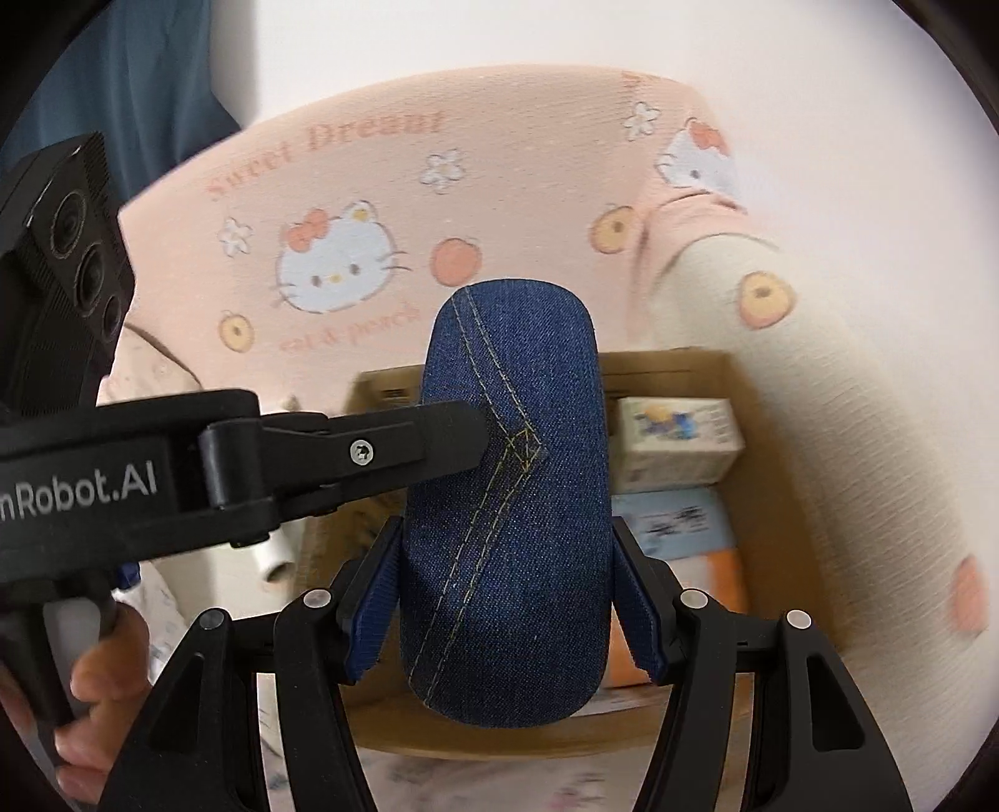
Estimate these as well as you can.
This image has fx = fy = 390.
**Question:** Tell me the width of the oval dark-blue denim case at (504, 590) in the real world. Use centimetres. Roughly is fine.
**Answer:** 6 cm

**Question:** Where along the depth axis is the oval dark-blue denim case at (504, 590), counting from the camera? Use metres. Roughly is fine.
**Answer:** 0.09 m

